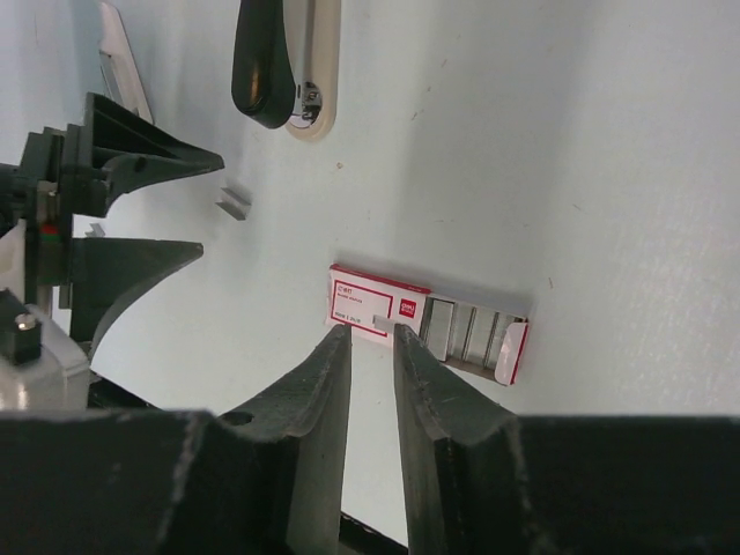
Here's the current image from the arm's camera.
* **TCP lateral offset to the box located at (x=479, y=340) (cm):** right by 6.0
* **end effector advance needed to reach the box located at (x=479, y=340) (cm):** 5.4
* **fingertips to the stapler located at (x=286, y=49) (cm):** 16.8
